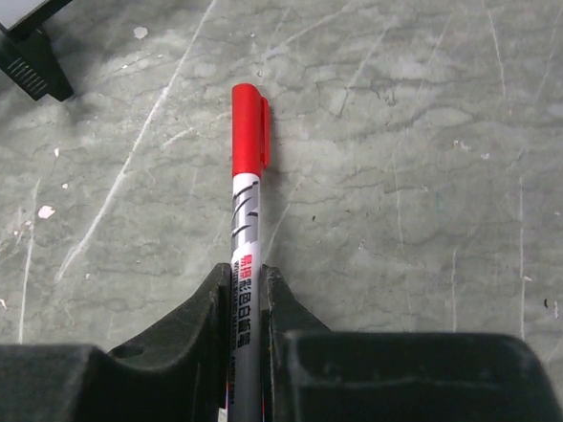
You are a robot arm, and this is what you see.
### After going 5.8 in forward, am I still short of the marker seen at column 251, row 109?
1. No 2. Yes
1

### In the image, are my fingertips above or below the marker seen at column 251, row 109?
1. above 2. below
2

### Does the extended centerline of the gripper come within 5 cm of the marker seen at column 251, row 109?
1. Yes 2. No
1

